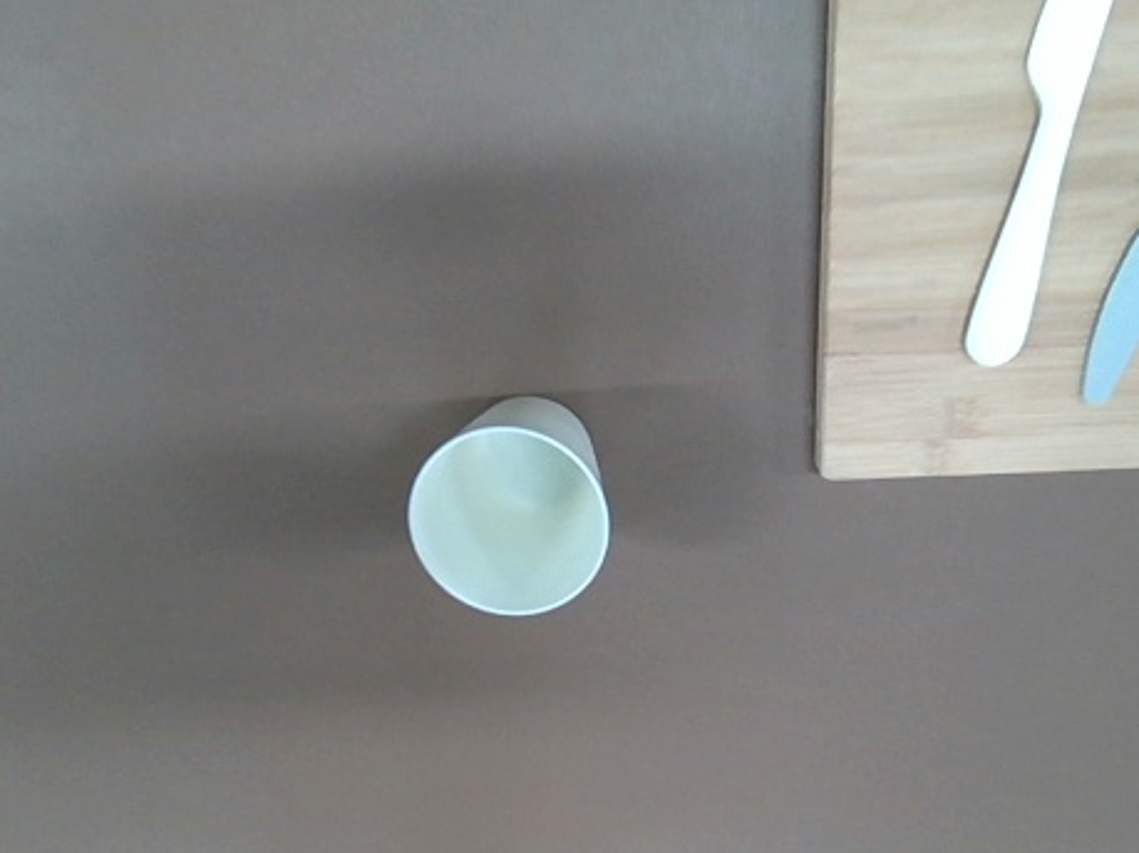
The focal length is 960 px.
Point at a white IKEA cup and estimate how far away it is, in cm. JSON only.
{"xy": [504, 502], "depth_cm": 44.2}
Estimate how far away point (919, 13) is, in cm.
34.4
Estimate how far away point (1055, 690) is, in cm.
46.8
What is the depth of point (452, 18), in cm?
36.2
